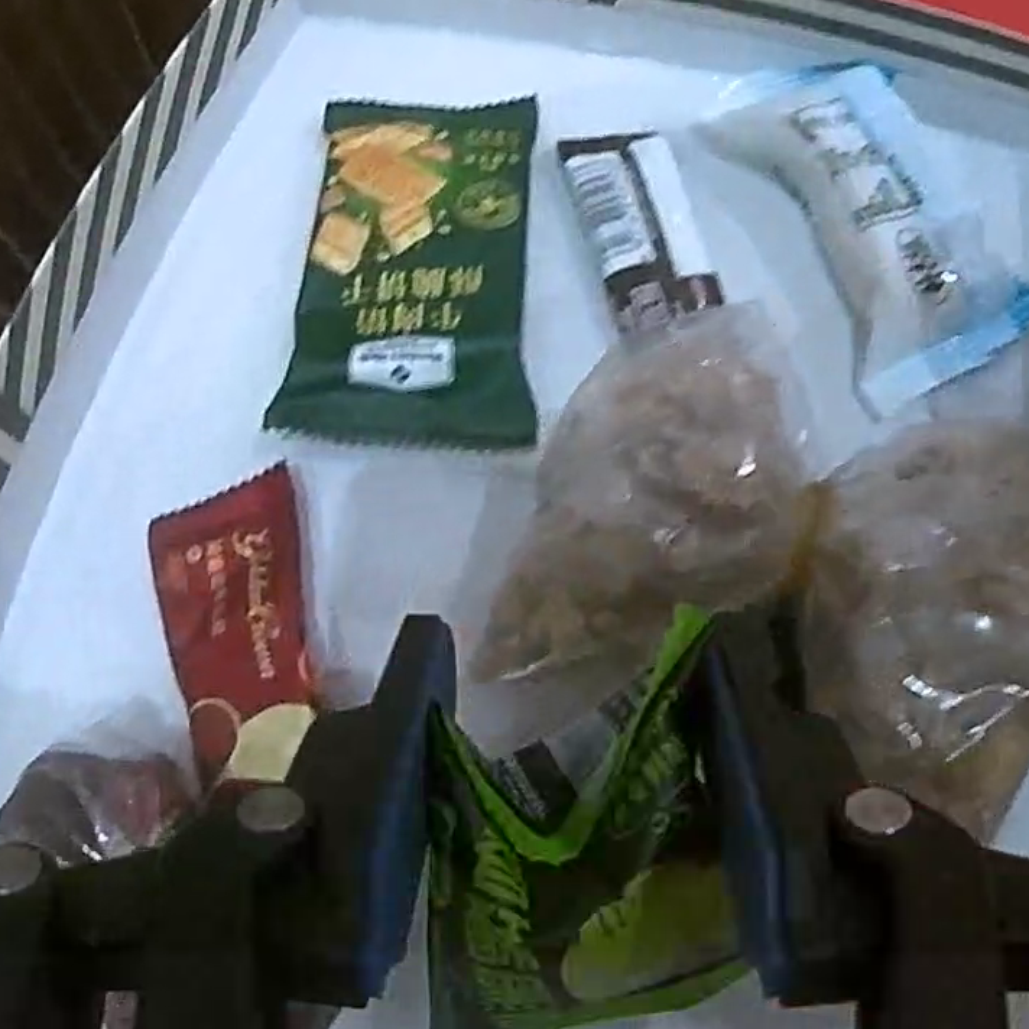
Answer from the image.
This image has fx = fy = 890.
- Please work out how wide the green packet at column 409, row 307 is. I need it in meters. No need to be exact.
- ~0.05 m
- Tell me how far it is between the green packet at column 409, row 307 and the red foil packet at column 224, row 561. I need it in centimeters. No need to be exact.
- ~6 cm
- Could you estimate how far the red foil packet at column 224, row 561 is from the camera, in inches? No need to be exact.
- ~6 in
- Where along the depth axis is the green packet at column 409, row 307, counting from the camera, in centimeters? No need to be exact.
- ~18 cm
